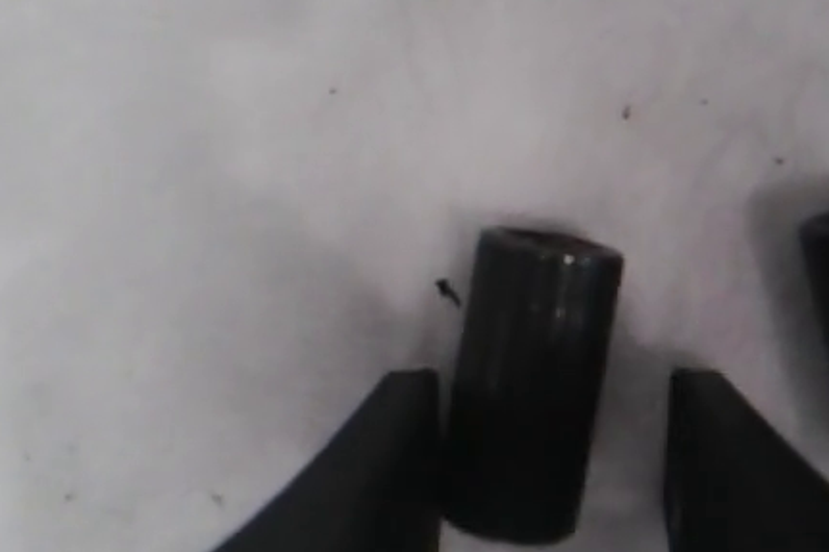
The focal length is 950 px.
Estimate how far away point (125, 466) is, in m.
0.121
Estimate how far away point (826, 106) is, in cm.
11.9
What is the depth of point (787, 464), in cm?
9.1
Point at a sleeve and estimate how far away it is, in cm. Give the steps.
Pixel: (527, 381)
Opposite edges: (453, 372), (599, 399)
Apparent size = √((599 - 453)² + (399 - 372)²) = 148 px
Physical size ≈ 1.7 cm
Distance from the camera = focal length · physical size / apparent size = 950 · 1.7 / 148 = 10.9 cm
